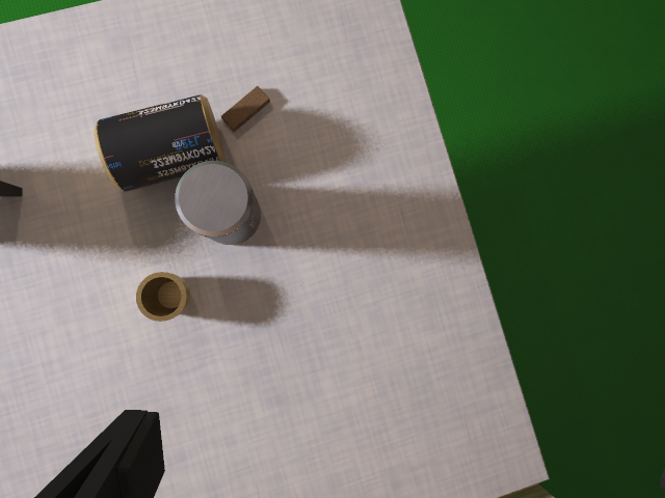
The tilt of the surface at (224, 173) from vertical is 89°.
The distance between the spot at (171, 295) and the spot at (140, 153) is 15.4 cm.
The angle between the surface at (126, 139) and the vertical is 90°.
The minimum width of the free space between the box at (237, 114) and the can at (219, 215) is 6.0 cm.
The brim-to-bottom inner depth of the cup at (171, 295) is 4.2 cm.
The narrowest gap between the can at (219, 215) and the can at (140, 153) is 1.4 cm.
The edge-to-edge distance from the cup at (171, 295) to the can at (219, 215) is 4.9 cm.
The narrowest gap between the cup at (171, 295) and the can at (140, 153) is 8.9 cm.
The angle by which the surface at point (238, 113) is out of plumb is 90°.
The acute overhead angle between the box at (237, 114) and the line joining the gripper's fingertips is 44°.
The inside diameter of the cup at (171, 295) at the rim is 3.9 cm.
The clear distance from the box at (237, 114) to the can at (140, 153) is 0.7 cm.
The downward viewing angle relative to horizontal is 84°.
